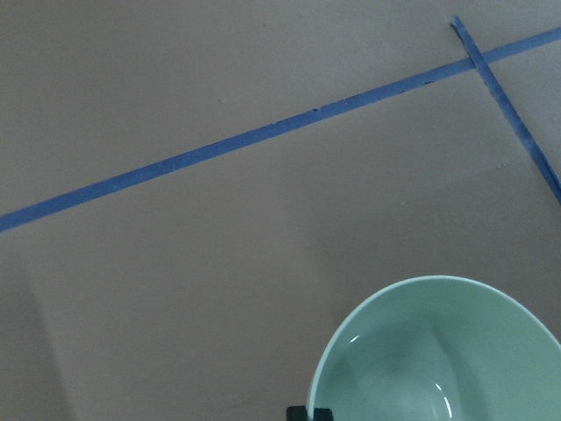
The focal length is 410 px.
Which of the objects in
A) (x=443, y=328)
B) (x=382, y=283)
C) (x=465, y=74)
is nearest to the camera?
(x=443, y=328)

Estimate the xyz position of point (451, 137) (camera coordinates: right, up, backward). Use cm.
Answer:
(12.2, 5.4, -29.1)

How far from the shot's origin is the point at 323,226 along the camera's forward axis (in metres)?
0.265

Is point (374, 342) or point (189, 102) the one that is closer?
point (374, 342)

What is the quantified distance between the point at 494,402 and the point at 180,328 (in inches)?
6.88

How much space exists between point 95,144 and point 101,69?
0.185ft

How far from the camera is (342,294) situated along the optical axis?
254 mm

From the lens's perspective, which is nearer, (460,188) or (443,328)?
(443,328)

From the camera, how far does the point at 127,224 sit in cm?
25.5

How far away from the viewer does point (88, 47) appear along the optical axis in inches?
11.29

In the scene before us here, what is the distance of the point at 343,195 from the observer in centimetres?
27.2

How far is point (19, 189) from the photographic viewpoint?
0.256 metres

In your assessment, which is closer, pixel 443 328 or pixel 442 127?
pixel 443 328

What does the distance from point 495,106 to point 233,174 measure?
199 millimetres

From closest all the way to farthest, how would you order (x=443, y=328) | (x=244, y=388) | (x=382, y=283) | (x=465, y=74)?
(x=443, y=328) < (x=244, y=388) < (x=382, y=283) < (x=465, y=74)

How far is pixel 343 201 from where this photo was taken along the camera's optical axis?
271 mm

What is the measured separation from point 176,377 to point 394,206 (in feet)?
0.565

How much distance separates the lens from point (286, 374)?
239 millimetres

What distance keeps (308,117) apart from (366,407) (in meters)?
0.186

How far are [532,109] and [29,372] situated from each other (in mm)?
377

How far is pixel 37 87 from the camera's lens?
276mm

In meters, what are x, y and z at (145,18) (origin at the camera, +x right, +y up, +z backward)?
(-0.099, 0.141, -0.297)

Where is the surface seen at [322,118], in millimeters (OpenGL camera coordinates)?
(29, 66, -286)
